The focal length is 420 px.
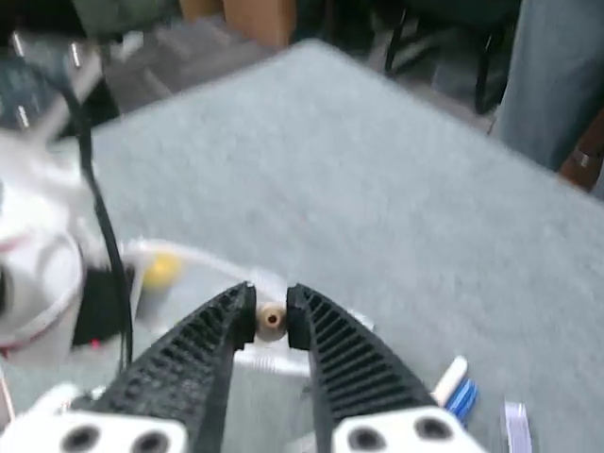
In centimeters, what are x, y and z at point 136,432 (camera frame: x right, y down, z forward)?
(-2.9, 3.4, 7.1)

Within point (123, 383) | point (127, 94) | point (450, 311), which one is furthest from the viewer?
point (127, 94)

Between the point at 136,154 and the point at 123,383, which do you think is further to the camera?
the point at 136,154

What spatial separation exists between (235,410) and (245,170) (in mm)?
239

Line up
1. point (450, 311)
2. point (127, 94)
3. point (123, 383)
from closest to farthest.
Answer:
point (123, 383), point (450, 311), point (127, 94)

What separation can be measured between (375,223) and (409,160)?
9.8 centimetres

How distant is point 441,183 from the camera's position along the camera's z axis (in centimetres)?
45.0

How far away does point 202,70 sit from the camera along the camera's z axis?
187.3 cm

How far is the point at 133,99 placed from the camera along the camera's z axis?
1.74 metres

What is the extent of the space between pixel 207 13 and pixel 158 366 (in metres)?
2.48

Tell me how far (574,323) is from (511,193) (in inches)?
5.50

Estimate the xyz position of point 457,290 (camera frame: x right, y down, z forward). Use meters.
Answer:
(0.134, 0.058, 0.388)

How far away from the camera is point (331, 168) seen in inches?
18.20

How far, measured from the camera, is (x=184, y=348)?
0.329 ft

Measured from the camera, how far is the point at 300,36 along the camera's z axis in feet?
6.39

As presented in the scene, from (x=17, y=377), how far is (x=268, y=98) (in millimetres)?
395

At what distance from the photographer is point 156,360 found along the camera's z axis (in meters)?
0.09

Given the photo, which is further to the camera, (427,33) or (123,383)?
(427,33)

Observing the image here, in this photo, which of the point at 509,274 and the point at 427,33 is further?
the point at 427,33

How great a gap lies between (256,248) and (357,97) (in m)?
0.26

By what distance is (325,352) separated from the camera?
3.99 inches

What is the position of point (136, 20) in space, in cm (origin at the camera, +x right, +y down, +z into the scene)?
(-87.3, -104.2, 215.3)

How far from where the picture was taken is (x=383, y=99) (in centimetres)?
54.2
